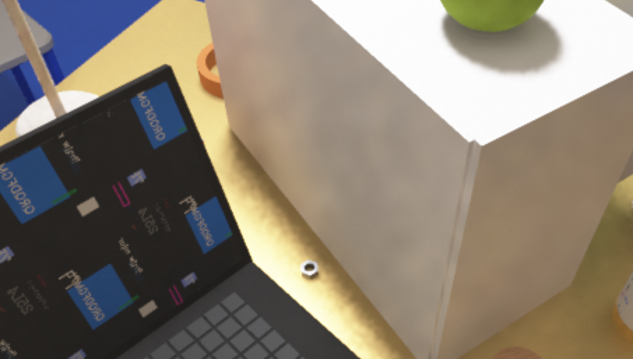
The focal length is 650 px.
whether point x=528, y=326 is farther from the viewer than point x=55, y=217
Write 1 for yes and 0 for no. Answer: 1
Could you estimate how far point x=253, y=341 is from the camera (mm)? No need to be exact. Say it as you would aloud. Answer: Five hundred seventy-five millimetres.
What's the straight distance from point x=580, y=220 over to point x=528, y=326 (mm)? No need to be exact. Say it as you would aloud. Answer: One hundred twenty-six millimetres.
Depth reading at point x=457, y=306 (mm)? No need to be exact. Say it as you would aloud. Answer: Four hundred eighty-nine millimetres.
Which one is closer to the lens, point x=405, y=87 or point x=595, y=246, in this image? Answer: Point x=405, y=87.
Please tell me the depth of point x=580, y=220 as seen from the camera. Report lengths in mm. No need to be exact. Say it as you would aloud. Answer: Five hundred sixteen millimetres.
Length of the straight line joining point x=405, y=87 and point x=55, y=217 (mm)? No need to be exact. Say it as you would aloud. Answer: Two hundred eighty-four millimetres.
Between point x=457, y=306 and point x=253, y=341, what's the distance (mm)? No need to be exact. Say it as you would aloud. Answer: One hundred ninety-one millimetres.
